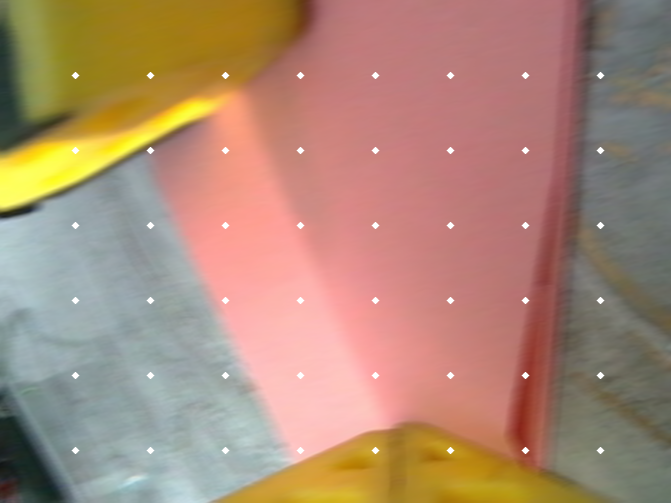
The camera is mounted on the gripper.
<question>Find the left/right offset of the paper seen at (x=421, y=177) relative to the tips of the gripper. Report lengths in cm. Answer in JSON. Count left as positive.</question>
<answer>{"left_cm": -0.3}</answer>
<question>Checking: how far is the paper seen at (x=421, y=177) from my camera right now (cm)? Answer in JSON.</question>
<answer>{"value_cm": 7.9}</answer>
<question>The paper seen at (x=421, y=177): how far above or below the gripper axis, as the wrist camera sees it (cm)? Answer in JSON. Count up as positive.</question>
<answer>{"up_cm": 4.5}</answer>
